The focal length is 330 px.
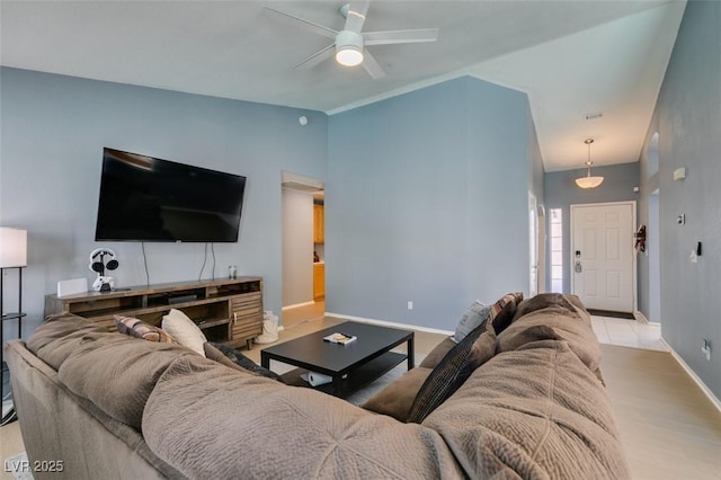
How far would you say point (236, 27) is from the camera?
268 centimetres

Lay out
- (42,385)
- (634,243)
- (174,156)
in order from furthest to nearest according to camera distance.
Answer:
1. (634,243)
2. (174,156)
3. (42,385)

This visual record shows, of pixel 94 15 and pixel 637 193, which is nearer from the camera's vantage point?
pixel 94 15

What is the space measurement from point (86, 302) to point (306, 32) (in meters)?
2.93

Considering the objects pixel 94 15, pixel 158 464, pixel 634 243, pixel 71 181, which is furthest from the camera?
pixel 634 243

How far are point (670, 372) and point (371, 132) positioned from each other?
176 inches

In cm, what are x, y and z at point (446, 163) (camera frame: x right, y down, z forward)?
(116, -102, 449)

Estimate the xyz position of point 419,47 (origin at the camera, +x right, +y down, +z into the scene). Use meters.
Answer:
(0.61, -1.99, 3.45)

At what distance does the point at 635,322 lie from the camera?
5.23 m

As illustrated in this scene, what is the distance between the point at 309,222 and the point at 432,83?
11.3 ft

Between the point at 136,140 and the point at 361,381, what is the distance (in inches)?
126

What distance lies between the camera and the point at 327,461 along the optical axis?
0.53 meters

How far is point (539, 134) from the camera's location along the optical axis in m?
5.65

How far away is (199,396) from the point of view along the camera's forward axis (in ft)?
2.40

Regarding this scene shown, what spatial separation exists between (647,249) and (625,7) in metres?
4.01

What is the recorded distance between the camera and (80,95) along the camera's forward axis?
3041mm

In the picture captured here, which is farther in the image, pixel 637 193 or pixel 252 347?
pixel 637 193

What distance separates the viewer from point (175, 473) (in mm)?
669

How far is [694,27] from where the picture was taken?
9.27ft

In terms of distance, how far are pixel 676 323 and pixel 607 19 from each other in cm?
311

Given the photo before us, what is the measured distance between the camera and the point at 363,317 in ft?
17.0

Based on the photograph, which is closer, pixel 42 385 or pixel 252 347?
pixel 42 385

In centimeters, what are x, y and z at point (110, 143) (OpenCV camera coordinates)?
(-241, -93, 323)
